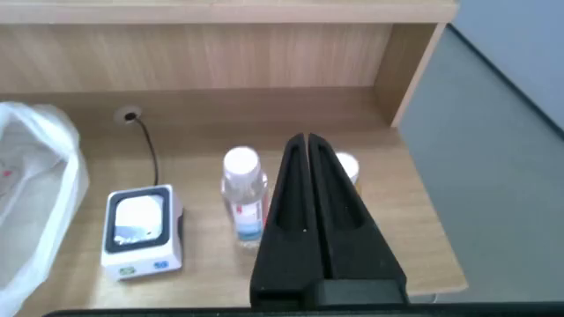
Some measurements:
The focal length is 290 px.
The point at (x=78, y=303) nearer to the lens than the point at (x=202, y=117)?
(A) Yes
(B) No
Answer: A
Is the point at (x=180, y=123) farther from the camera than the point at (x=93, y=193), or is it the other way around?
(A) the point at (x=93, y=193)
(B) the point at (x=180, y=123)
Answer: B
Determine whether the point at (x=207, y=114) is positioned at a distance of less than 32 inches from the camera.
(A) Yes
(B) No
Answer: A
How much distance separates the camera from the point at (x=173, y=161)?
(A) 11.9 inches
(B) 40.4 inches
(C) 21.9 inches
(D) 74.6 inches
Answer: C
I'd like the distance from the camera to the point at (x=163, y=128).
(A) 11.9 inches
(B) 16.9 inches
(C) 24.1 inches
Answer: C
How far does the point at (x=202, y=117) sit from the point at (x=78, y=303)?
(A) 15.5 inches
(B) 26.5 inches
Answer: A
